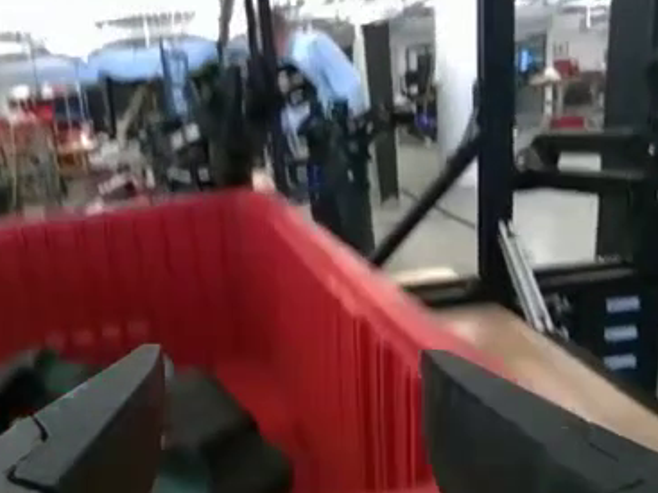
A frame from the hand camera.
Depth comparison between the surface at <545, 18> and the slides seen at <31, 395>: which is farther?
The surface at <545, 18>
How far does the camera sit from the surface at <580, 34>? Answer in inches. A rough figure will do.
187 in
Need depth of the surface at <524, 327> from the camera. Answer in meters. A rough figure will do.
0.74 m
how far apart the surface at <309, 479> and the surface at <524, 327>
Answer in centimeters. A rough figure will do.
40 cm
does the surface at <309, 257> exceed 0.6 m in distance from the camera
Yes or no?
No
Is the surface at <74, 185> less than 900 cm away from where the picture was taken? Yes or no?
Yes
